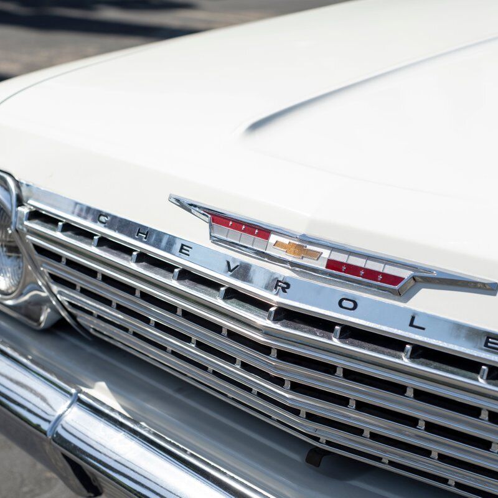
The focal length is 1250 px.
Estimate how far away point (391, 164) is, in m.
1.455
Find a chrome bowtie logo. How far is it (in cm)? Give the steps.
Pixel: (323, 254)
Endpoints: (169, 198), (495, 288)
Apparent size = sqrt((495 - 169)^2 + (288 - 198)^2) = 338 px
True size: about 38.0 cm
Distance from the camera = focal length * true size / apparent size = 1250 * 38.0 / 338 = 140.5 cm
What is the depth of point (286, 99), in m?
1.630
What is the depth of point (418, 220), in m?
1.375
